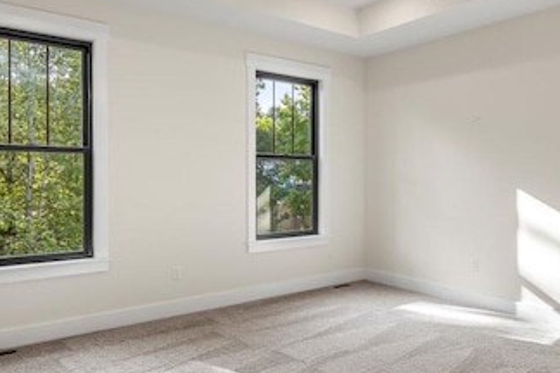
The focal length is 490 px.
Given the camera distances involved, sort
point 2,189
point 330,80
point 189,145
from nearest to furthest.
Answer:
1. point 2,189
2. point 189,145
3. point 330,80

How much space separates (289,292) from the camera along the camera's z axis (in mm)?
5410

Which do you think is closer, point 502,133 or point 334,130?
point 502,133

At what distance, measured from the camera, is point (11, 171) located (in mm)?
4035

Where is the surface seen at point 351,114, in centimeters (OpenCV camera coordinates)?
(90, -88, 597)

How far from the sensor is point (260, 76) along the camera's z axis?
210 inches

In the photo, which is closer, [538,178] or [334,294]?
[538,178]

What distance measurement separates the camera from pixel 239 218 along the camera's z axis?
5.10 m

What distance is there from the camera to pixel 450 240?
5.09 m

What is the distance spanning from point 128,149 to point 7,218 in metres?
1.04

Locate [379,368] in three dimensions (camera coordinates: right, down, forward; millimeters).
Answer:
(682, 1225, 3295)

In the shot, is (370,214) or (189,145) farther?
(370,214)

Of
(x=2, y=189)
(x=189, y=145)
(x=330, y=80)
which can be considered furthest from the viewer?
(x=330, y=80)

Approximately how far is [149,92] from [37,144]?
100cm

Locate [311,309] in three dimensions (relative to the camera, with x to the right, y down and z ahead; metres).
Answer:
(0.33, 1.18, 4.76)

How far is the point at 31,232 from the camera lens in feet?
13.5

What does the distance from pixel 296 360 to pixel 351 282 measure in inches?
98.8

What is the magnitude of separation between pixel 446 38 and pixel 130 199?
3533 millimetres

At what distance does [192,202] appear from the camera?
4.80 meters

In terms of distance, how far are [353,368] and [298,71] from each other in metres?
3.32

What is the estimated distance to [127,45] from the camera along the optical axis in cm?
442

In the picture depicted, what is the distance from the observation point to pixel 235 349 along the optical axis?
12.3 feet

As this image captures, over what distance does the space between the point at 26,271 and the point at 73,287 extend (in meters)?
0.37
